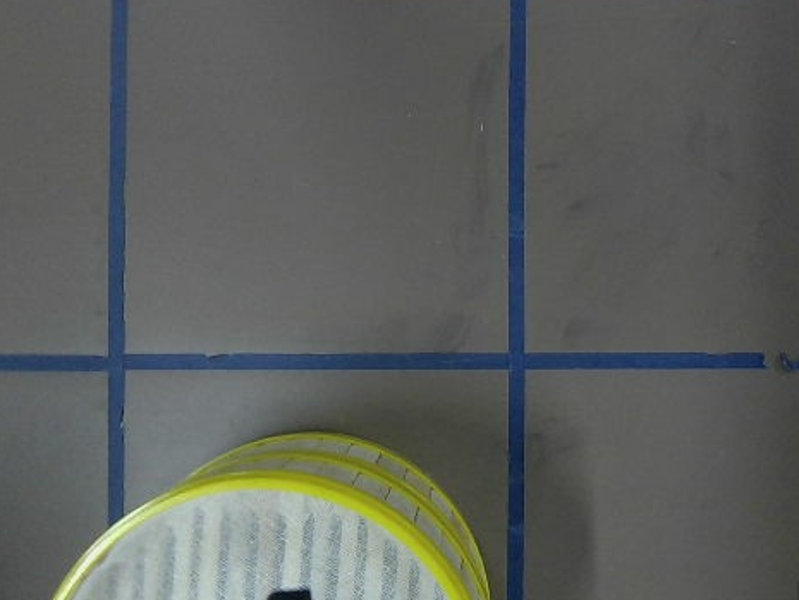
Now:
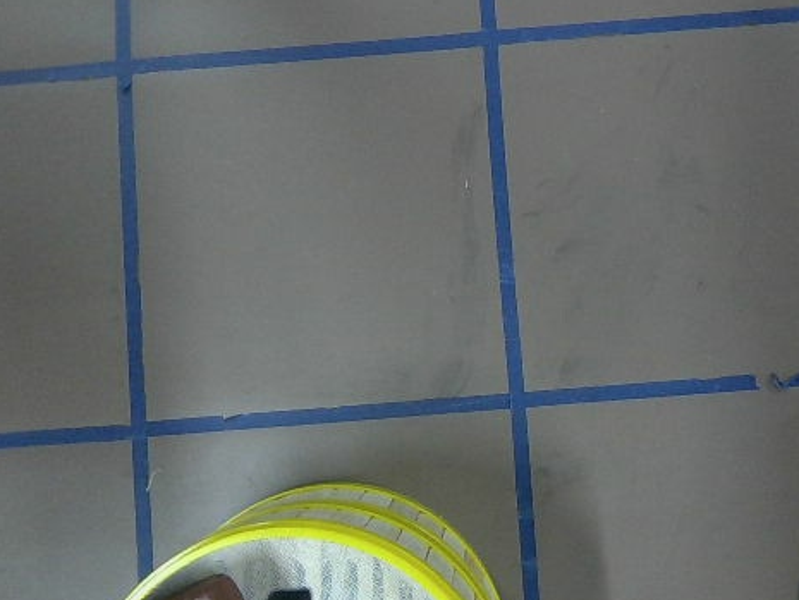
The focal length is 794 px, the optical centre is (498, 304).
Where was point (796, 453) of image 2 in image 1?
out of view
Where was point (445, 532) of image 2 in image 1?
[432, 491]
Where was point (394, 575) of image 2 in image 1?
[379, 535]
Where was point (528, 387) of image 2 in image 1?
[529, 348]
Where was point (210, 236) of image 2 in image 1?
[203, 161]
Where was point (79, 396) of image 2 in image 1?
[54, 321]
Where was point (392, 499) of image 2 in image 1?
[380, 454]
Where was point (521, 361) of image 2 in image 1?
[524, 321]
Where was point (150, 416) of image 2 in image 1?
[129, 349]
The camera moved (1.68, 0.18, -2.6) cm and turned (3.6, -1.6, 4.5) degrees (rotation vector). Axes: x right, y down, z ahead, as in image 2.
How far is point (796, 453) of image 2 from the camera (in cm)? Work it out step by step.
Match in image 1: out of view, so can't triangulate
Depth ≈ 51.2 cm
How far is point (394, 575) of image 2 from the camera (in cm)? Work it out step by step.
Match in image 1: (379, 535)
Lens distortion: small
Without the rotation = (379, 535) rotated by (-3.6, 1.6, -4.5) degrees = (420, 597)
Parallax in x = 420 - 394 = 26 px
Pixels from centre = 420 - 498 = -78 px
Depth = (focal length * move right - pixels from centre * move ahead) / parallax = (794 * 1.68 - (-78) * (-2.6)) / 26 = (1333.92 - 202.8) / 26 = 1131.12 / 26 = 43.5 cm
